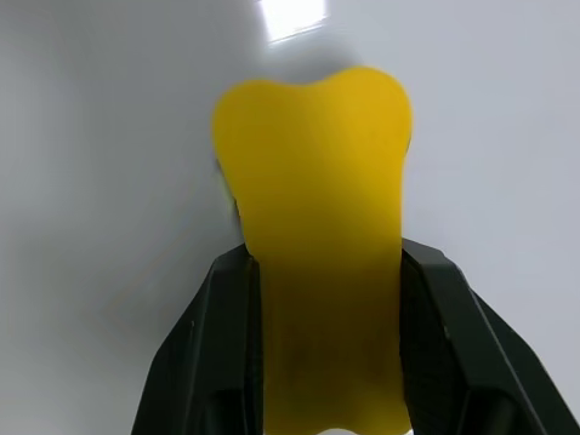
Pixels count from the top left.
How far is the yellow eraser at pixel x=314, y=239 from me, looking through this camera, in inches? 3.3 inches
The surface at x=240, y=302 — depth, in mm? 70 millimeters
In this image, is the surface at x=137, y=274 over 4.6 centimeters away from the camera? yes
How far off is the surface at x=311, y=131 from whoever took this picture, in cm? 8.2 centimeters
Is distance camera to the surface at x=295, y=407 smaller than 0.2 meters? yes
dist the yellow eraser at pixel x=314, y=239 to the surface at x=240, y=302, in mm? 19 millimeters
